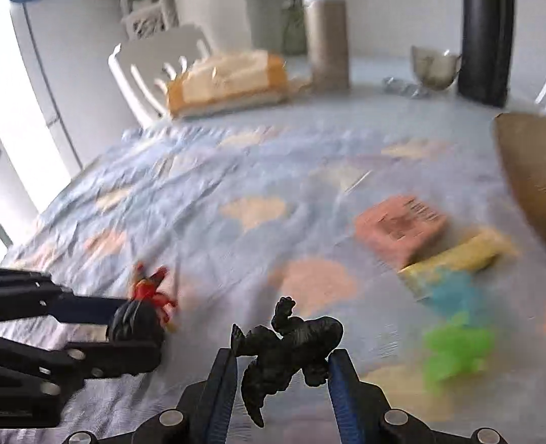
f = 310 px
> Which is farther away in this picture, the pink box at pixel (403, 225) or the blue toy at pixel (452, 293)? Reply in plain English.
That's the pink box.
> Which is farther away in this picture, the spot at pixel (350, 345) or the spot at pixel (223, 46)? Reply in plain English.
That's the spot at pixel (223, 46).
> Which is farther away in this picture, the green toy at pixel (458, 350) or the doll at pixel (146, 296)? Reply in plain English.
That's the doll.
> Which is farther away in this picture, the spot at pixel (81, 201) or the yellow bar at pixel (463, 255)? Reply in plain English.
That's the spot at pixel (81, 201).
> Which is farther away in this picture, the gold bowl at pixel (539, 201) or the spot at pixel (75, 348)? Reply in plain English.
That's the gold bowl at pixel (539, 201).
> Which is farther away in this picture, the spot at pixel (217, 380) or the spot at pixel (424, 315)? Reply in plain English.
That's the spot at pixel (424, 315).
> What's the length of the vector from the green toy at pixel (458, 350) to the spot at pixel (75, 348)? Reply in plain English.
Roughly 183 mm.
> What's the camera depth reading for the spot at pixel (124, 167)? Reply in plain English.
It's roughly 373 mm from the lens.
